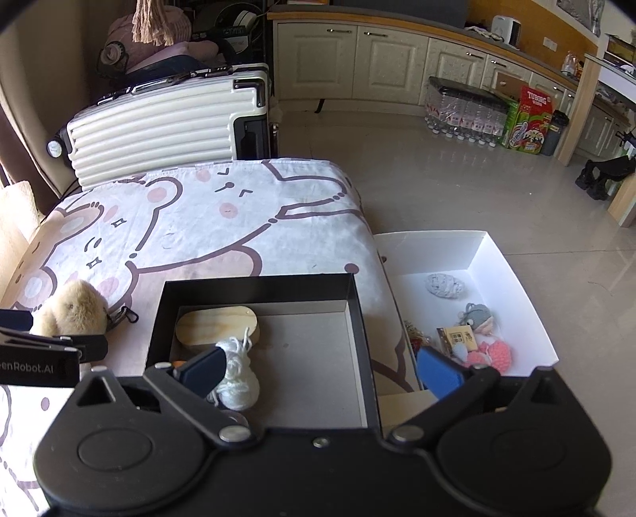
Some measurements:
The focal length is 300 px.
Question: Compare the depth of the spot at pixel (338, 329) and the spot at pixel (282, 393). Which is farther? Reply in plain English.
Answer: The spot at pixel (338, 329).

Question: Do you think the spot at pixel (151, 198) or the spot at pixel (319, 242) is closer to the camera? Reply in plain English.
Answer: The spot at pixel (319, 242), by the look of it.

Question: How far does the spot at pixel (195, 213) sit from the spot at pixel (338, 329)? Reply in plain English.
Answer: It comes to 315 millimeters.

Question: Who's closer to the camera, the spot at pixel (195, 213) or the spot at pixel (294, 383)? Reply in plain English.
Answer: The spot at pixel (294, 383), by the look of it.

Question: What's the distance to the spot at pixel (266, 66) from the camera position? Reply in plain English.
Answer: Looks like 549 millimeters.

